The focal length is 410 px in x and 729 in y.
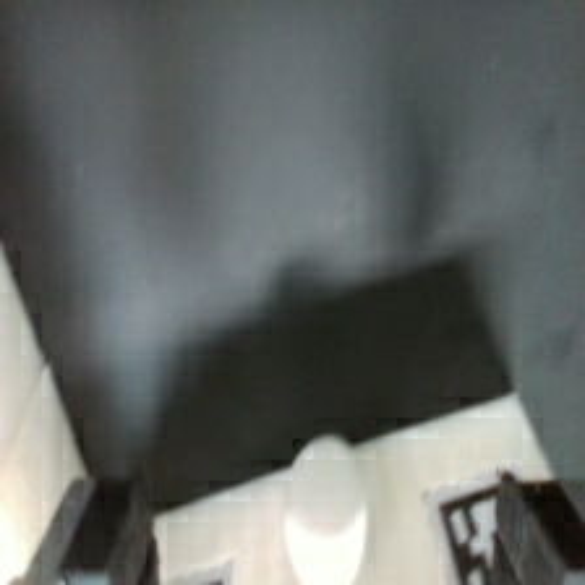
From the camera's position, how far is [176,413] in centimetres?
10.8

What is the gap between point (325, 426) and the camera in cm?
11.4

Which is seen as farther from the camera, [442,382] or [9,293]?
[442,382]

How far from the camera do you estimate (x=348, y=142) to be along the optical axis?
0.088m

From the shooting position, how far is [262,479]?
11.8cm

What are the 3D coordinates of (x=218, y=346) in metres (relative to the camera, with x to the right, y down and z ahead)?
(-0.019, 0.008, 0.102)

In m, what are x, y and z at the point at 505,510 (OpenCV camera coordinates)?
(0.041, 0.025, 0.082)

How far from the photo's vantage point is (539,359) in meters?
0.114

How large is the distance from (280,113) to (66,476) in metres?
0.074

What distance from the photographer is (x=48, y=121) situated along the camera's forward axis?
3.19 inches

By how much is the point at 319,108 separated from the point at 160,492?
75 millimetres

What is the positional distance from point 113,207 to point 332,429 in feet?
0.211

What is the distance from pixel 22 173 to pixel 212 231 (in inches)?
1.51

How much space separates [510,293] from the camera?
106 mm

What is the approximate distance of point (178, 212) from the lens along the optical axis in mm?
90

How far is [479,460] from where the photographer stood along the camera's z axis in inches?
3.89

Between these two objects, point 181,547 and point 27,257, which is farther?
point 181,547

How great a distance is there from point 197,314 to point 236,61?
0.117 ft

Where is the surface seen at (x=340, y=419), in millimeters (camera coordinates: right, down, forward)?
(12, 20, 114)

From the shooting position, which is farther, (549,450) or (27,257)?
(549,450)

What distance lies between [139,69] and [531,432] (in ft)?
0.357
